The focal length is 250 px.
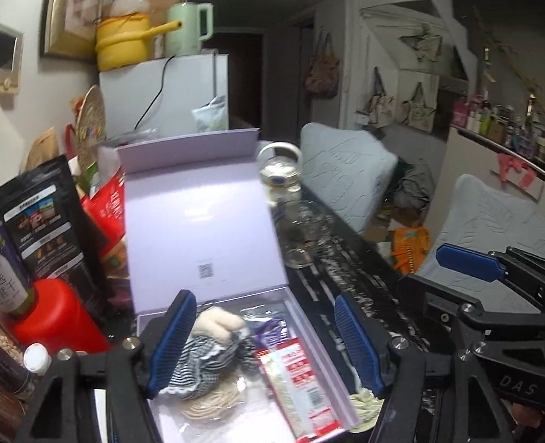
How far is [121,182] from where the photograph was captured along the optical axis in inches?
16.85

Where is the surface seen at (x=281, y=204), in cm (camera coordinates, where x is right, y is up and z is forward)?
(1.9, 3.5, 50.4)

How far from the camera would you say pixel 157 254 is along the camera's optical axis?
316 millimetres

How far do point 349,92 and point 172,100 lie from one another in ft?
4.771

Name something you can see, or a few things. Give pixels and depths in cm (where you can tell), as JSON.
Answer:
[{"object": "black printed pouch", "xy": [49, 223]}, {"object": "black-and-white gingham dress", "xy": [212, 342], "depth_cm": 23.9}, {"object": "red plastic canister", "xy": [53, 318]}, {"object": "open lilac cardboard gift box", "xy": [316, 362], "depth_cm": 27.1}]

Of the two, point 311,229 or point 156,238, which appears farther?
point 311,229

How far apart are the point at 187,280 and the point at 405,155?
7.638ft

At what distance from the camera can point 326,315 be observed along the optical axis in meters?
0.373

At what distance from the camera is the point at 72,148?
54.4cm

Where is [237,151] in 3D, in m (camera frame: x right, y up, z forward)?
(-0.057, 0.116, 0.392)

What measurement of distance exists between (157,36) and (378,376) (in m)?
1.243

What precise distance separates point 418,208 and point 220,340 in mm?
1970

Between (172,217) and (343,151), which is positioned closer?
(172,217)

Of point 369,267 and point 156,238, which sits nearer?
point 156,238

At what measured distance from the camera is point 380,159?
0.563 meters

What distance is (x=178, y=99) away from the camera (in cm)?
80.5

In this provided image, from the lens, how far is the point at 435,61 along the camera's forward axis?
1.730m

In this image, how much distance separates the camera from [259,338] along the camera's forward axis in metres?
0.298
